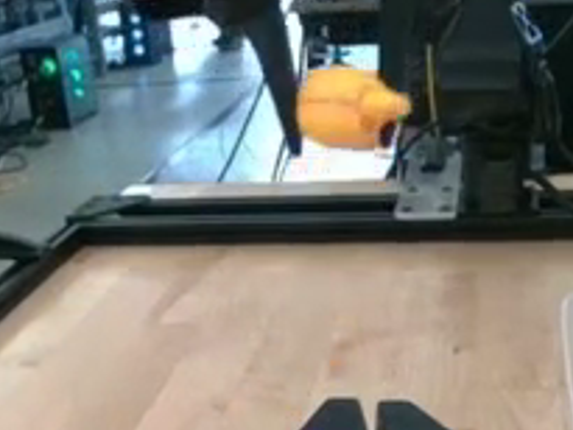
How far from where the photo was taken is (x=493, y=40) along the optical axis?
676 mm

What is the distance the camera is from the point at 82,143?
466.1 centimetres

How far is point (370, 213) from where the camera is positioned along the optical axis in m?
0.777

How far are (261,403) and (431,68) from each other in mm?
311

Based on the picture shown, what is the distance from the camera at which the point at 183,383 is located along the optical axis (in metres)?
0.552

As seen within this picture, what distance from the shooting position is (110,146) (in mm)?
4526

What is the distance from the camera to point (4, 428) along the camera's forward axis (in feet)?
1.701

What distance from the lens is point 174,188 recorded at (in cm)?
90.6

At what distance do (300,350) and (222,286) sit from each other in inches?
5.23

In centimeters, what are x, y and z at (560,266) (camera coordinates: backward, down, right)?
(-67.3, 3.9, 20.4)

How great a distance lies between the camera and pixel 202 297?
675mm

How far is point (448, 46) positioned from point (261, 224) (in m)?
0.217

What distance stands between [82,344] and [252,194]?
0.938 feet

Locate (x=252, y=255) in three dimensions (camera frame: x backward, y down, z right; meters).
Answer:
(-0.750, 0.035, -0.028)

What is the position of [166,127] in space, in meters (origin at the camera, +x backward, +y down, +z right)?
(-4.791, -0.451, -0.627)

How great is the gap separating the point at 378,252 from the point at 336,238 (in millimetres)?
47

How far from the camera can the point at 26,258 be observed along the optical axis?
0.733 m
